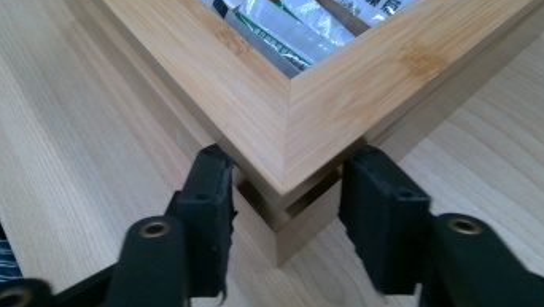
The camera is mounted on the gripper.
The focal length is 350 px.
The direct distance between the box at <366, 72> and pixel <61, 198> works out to 17.6cm.
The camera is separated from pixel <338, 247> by 17.2cm.
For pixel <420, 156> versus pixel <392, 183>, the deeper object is pixel <420, 156>.
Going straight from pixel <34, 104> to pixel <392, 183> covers 22.7cm.
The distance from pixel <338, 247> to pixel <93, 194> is 13.3cm.
